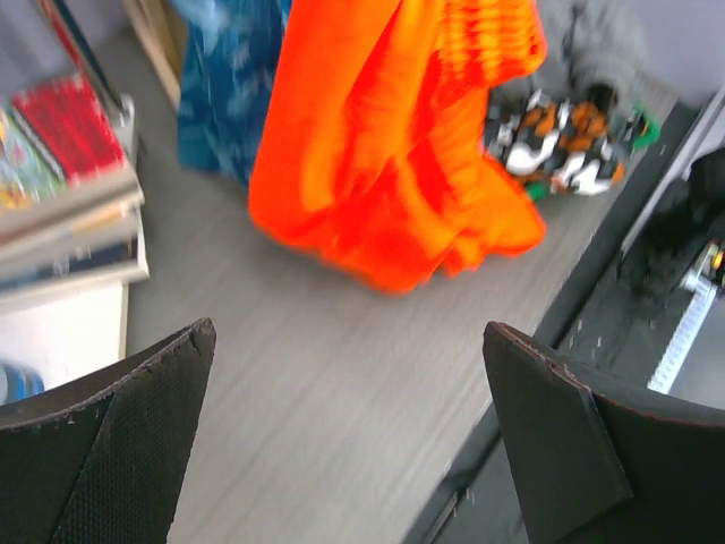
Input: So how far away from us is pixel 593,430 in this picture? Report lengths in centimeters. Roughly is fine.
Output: about 8 centimeters
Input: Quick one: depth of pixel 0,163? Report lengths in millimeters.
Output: about 377 millimeters
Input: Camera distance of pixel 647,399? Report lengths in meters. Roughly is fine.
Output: about 0.08 meters
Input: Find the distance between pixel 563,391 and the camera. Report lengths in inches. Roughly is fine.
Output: about 4 inches
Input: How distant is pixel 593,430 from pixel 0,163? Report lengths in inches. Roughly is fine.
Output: about 19 inches
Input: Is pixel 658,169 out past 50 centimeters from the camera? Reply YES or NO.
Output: YES
